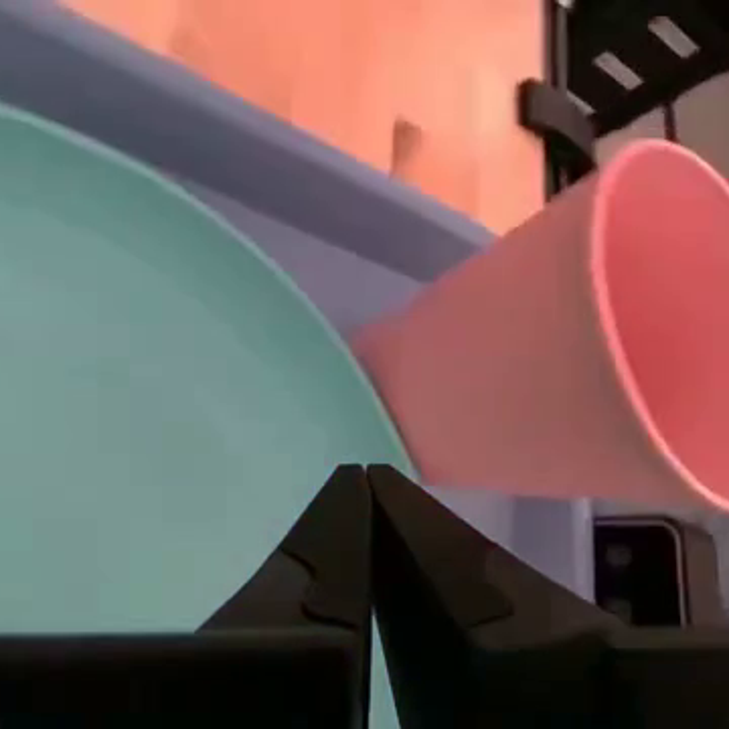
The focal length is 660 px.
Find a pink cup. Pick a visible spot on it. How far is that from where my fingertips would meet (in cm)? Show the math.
Where the fingertips would meet: at (357, 486), depth ≈ 11.0 cm
Pink cup: at (590, 371), depth ≈ 12.3 cm
Forward = object depth - fingertip depth = 12.3 - 11.0 = 1.3 cm
Right of the fingertips ≈ 4.5 cm
Down from the fingertips ≈ -1.9 cm
Straight-line distance = sqrt(forward^2 + right^2 + down^2) = sqrt(1.3^2 + 4.5^2 + (-1.9)^2) = 5.1 cm
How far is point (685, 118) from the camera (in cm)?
264.3
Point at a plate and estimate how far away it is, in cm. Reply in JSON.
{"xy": [11, 403], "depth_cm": 15.5}
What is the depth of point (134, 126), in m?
0.19
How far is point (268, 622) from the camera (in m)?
0.06
